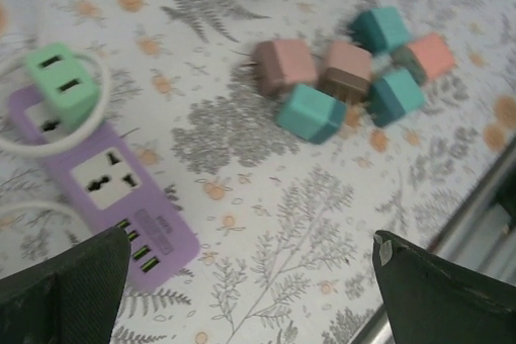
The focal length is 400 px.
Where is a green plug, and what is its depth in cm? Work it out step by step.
Position in the image: (63, 82)
Endpoints: (38, 49), (88, 115)
Size in the image = sqrt((88 - 38)**2 + (115 - 49)**2) = 83 px
Actual size ~ 4.5 cm
Distance from the camera = focal length * actual size / size in the image = 400 * 4.5 / 83 = 21.7 cm
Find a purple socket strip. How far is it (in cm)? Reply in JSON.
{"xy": [113, 181], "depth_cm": 26.4}
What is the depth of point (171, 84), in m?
0.326
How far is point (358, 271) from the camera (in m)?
0.336
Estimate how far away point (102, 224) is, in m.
0.252
